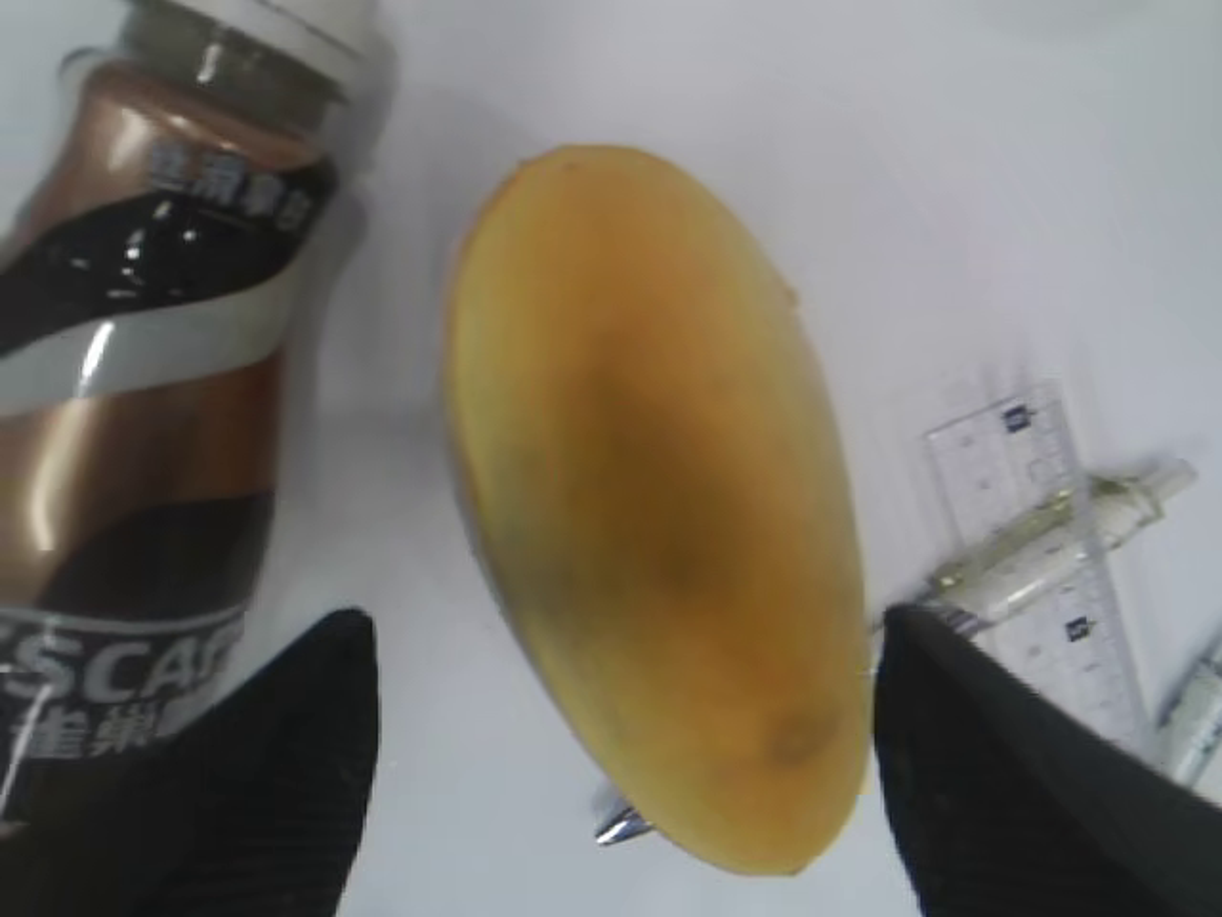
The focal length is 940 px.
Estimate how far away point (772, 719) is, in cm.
13.3
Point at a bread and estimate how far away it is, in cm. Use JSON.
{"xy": [650, 505], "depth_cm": 12.2}
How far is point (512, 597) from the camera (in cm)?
13.5
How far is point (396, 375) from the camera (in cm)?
17.4
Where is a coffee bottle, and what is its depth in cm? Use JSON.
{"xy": [163, 365], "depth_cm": 12.5}
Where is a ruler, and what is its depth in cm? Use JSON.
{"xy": [1032, 554], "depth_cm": 19.4}
